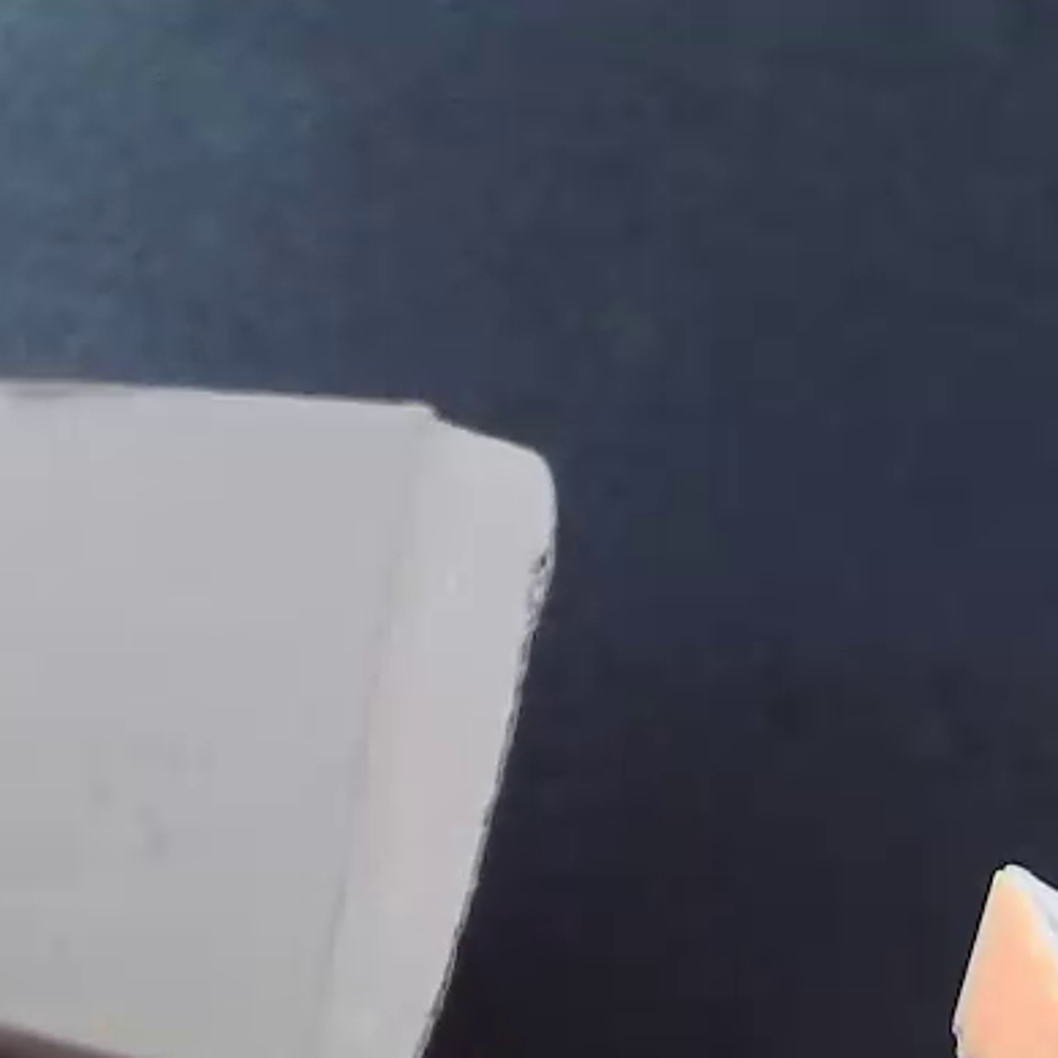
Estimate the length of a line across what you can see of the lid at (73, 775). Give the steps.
Real span ≈ 12.5 cm
Opposite edges: (10, 1026), (169, 393)
Apparent span = sqrt((169 - 10)^2 + (1026 - 393)^2) = 653 px
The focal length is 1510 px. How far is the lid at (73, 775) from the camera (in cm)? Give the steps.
Distance from the camera = focal length * real span / apparent span = 1510 * 12.5 / 653 = 28.9 cm
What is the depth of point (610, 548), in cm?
38.9
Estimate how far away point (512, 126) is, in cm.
46.5
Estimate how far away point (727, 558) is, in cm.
38.1
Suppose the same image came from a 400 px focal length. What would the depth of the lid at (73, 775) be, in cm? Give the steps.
Distance from the camera = focal length * real span / apparent span = 400 * 12.5 / 653 = 7.7 cm
